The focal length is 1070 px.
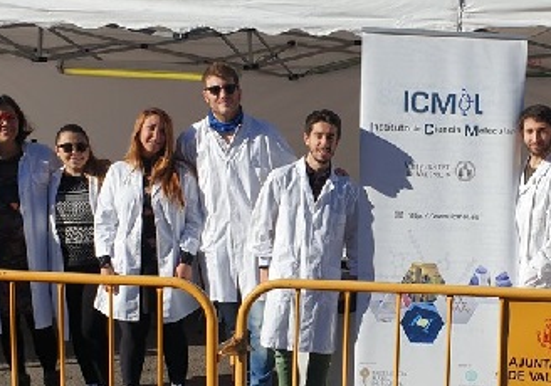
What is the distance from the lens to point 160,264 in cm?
617

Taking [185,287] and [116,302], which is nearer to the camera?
[185,287]

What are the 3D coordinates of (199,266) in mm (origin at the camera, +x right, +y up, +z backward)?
(-446, -432, -6406)

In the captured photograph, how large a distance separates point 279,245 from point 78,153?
1.41 metres

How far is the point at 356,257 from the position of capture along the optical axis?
5.73m

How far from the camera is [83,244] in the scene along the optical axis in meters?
6.40

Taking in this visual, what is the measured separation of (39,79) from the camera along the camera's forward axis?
932 centimetres

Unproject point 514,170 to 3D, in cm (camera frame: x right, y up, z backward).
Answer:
(127, 12, -561)

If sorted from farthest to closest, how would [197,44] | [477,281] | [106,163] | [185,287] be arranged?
[197,44], [106,163], [477,281], [185,287]

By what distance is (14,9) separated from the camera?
6185 millimetres

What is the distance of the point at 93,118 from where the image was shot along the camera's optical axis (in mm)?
9405

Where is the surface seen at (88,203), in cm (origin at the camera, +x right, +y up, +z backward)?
(-108, -6, -638)

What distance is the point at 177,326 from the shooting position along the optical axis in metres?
6.30

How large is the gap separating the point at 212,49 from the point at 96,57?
1059 millimetres

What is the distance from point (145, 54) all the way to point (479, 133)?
13.9 ft

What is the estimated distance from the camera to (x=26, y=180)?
21.1ft

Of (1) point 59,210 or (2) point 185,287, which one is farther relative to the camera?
(1) point 59,210

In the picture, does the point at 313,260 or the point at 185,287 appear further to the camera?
the point at 313,260

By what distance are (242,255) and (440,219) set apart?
1257 mm

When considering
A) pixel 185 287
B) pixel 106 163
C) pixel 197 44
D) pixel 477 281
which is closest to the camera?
pixel 185 287

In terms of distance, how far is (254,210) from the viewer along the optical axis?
5.95 meters

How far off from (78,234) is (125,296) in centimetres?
55

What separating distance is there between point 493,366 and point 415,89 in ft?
4.99
